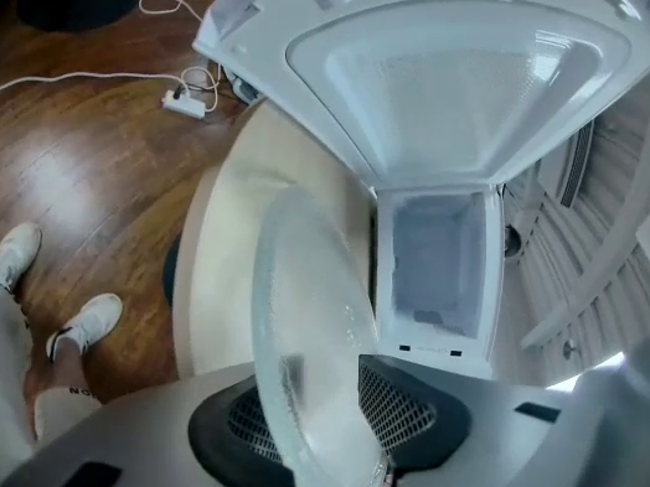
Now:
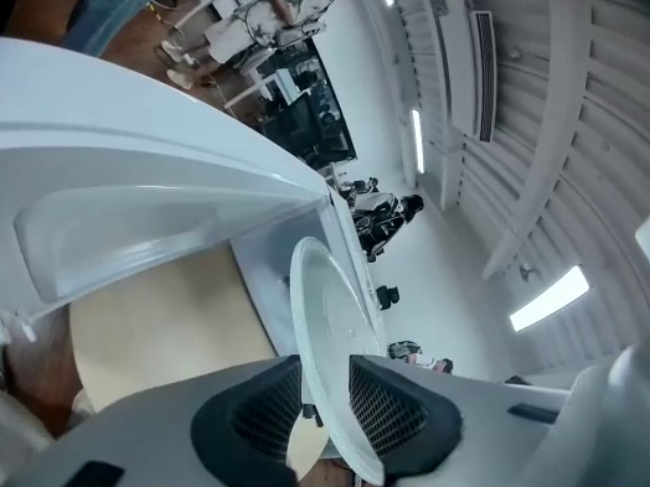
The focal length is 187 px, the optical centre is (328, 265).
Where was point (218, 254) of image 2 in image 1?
[365, 201]
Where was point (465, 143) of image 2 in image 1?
[544, 203]
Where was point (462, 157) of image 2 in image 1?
[536, 217]
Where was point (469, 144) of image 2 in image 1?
[547, 205]
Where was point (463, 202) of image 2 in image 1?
[524, 263]
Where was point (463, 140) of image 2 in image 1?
[542, 200]
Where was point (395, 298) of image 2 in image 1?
hidden
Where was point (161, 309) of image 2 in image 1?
[328, 210]
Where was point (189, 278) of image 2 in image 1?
[349, 201]
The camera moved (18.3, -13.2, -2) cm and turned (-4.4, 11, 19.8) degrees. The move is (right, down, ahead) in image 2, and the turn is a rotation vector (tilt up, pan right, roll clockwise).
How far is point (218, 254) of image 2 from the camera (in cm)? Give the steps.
In image 1: (365, 201)
Lens distortion: too large to triangulate
Depth ~ 35.8 cm
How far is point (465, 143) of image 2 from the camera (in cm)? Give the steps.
In image 1: (544, 203)
Lens distortion: too large to triangulate
Depth ~ 224.3 cm
